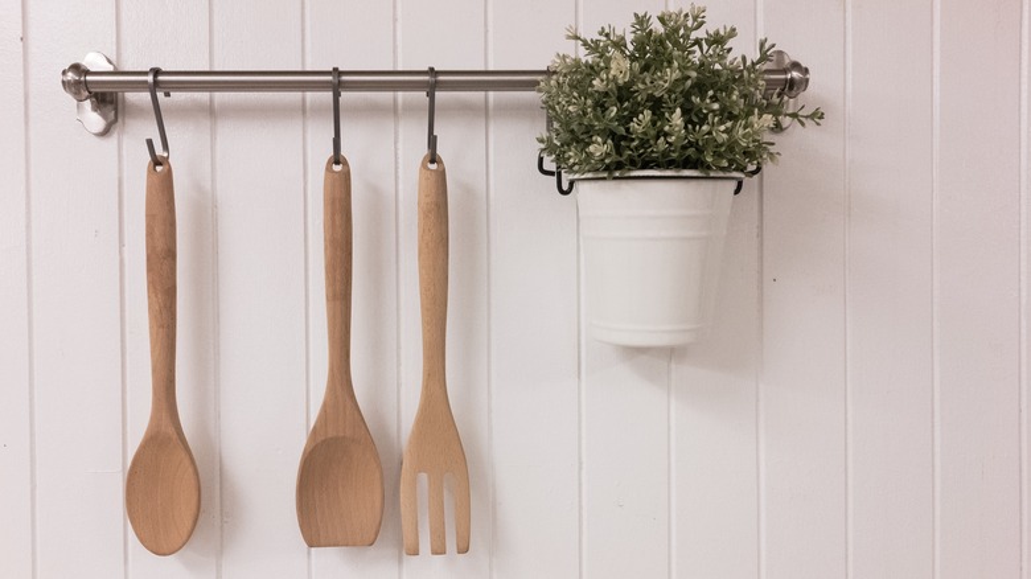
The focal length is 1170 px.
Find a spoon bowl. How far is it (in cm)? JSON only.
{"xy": [163, 492], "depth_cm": 91.4}
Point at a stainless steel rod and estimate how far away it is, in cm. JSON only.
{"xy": [315, 81], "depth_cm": 89.5}
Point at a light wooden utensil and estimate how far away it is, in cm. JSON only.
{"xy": [432, 401], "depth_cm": 90.7}
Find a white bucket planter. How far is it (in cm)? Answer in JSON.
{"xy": [652, 253], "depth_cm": 85.0}
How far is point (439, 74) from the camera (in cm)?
89.7
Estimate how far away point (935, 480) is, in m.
0.972
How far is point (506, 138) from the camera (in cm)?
93.9
